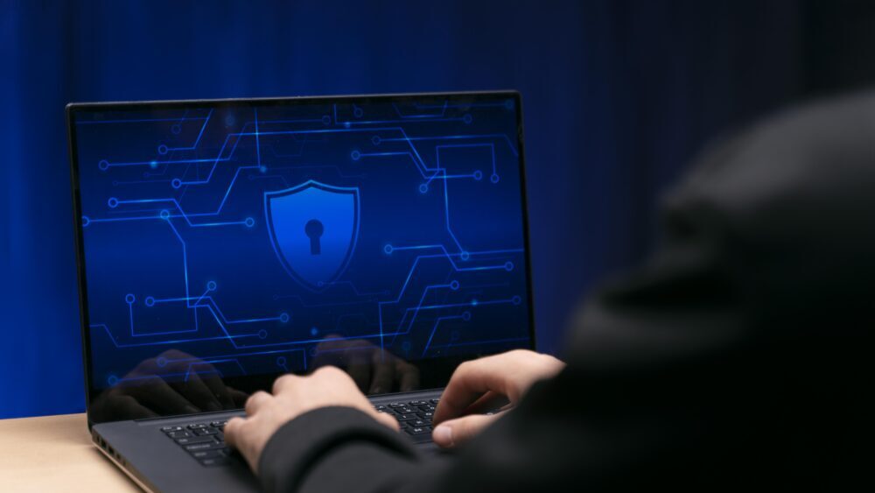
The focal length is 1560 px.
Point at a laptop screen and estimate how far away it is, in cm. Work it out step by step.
Position in the image: (296, 242)
Opposite edges: (82, 267), (523, 218)
Size in pixels = √((523 - 82)² + (267 - 218)²) = 444 px
Real size ≈ 32.5 cm
Distance = focal length × real size / size in pixels = 1560 × 32.5 / 444 = 114.2 cm
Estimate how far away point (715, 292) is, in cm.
62.3
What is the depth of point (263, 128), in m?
1.140
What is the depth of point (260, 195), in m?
1.133
